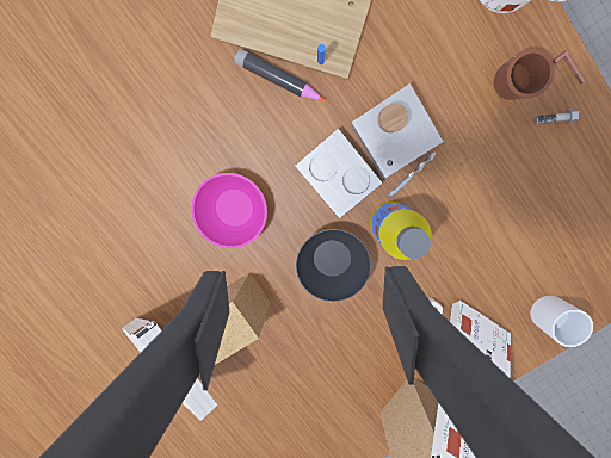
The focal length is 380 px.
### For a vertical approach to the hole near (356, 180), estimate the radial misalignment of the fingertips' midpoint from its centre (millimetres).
56

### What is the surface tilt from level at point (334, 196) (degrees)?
0

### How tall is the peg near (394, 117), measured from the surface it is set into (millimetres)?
20

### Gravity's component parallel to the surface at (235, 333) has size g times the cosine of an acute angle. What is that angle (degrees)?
90

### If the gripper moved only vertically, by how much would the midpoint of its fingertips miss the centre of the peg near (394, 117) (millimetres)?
129

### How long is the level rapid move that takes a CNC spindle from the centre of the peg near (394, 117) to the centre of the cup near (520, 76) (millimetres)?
154

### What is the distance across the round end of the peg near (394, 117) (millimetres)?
31

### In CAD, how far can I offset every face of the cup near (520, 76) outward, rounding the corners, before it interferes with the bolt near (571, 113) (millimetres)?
26

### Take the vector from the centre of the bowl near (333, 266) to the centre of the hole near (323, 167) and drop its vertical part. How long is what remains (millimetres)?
118

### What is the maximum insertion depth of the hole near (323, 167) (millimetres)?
7

